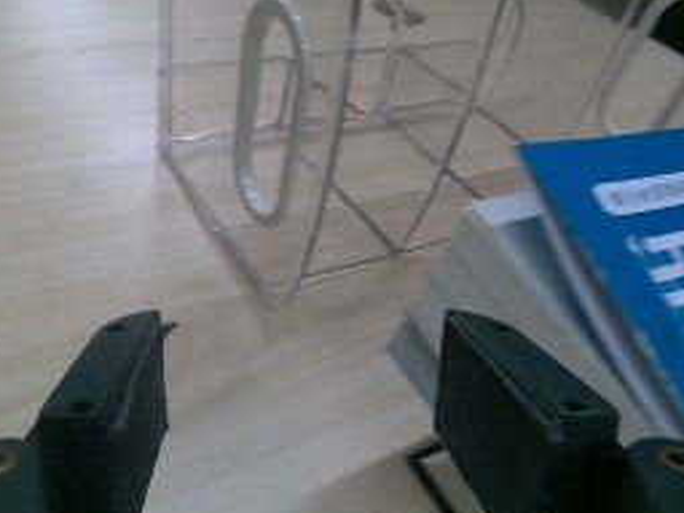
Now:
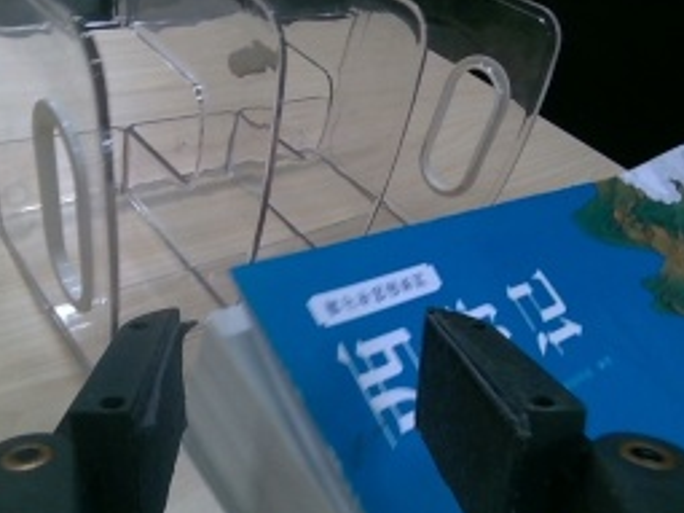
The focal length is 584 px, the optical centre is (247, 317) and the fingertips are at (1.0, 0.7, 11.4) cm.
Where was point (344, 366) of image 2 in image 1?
[635, 257]
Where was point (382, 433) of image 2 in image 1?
[680, 329]
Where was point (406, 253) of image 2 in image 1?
[680, 157]
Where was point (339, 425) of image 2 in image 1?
[643, 316]
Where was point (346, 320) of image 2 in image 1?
[633, 212]
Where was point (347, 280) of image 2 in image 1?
[627, 175]
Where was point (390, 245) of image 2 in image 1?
[662, 147]
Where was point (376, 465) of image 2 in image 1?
out of view
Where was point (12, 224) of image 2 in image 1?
[177, 150]
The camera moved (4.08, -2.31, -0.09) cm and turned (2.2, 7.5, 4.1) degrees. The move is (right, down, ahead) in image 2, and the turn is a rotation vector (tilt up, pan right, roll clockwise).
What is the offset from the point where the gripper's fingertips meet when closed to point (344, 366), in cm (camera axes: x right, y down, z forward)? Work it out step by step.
Same point in image 1: (635, 257)
Lens distortion: small
Corrected for the turn = (635, 257) rotated by (-2.2, -7.5, -4.1) degrees = (528, 260)
Shift in x = 528 − 344 = 184 px
Pixels from centre = 528 − 247 = 281 px
Depth = (focal length × move right − pixels from centre × move ahead) ÷ shift = (584 × 4.08 − 281 × (-0.09)) ÷ 184 = (2382.72 − (-25.29)) ÷ 184 = 2408.01 ÷ 184 = 13.1 cm
Right of the camera = (x − centre x) × depth ÷ focal length = (344 − 247) × 13.1 ÷ 584 = 2.2 cm
Down from the camera = (y − centre y) × depth ÷ focal length = (366 − 317) × 13.1 ÷ 584 = 1.1 cm
Offset = (right, down, depth) − fingertips = (2.2, 1.1, 13.1) − (1.0, 0.7, 11.4) = (1.2, 0.4, 1.7) cm
Between the fingers? no
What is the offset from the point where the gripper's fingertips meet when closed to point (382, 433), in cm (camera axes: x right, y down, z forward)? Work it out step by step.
Same point in image 1: (680, 329)
Lens distortion: small
Corrected for the turn = (680, 329) rotated by (-2.2, -7.5, -4.1) degrees = (572, 324)
Shift in x = 572 − 382 = 190 px
Pixels from centre = 572 − 247 = 325 px
Depth = (focal length × move right − pixels from centre × move ahead) ÷ shift = (584 × 4.08 − 325 × (-0.09)) ÷ 190 = (2382.72 − (-29.25)) ÷ 190 = 2411.97 ÷ 190 = 12.7 cm
Right of the camera = (x − centre x) × depth ÷ focal length = (382 − 247) × 12.7 ÷ 584 = 2.9 cm
Down from the camera = (y − centre y) × depth ÷ focal length = (433 − 317) × 12.7 ÷ 584 = 2.5 cm
Offset = (right, down, depth) − fingertips = (2.9, 2.5, 12.7) − (1.0, 0.7, 11.4) = (1.9, 1.8, 1.3) cm
Between the fingers? no
